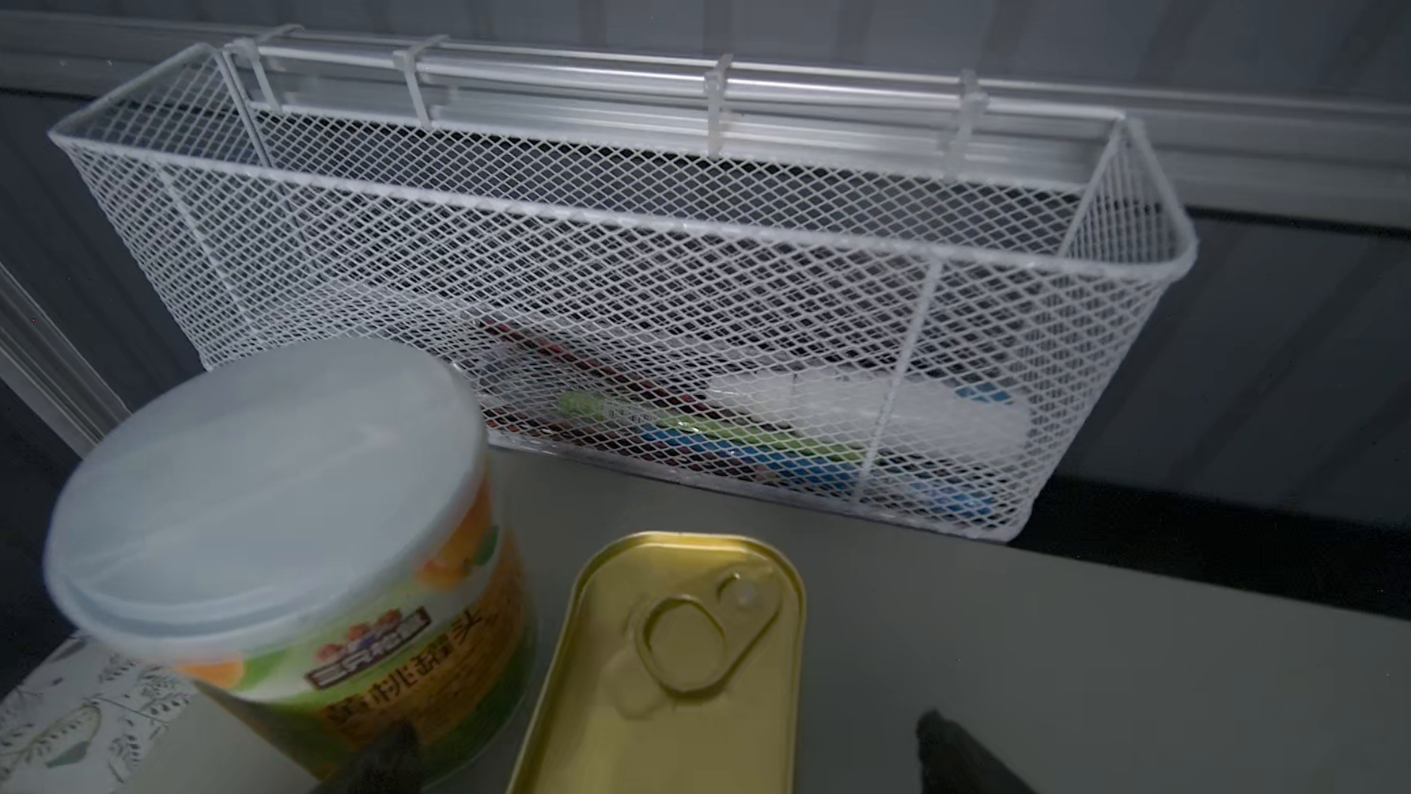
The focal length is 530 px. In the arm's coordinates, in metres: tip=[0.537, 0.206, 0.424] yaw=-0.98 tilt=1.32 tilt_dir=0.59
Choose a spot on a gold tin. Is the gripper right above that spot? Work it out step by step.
Gold tin: at (689, 761)
Going straight down, the gripper lands at: (668, 783)
Error right in the picture ≈ 0.004 m
Error up in the picture ≈ 0.004 m
Picture right, in the arm's axes = (cos(yaw), sin(yaw)) = (cos(-0.98), sin(-0.98)) = (0.557, -0.830)
Picture up, in the arm's axes = (-sin(yaw), cos(yaw)) = (0.830, 0.557)
Move = error right × picture right + error up × picture up = 0.004 × (0.557, -0.830) + 0.004 × (0.830, 0.557) = (0.006, -0.001) m
Goal = tip + move = (0.537, 0.206) + (0.006, -0.001) = (0.543, 0.205) m
Distance to move = √(0.006² + (-0.001)²) = 0.006 m
Lined up (within 0.02 m)? 0.006 < 0.02, so yes
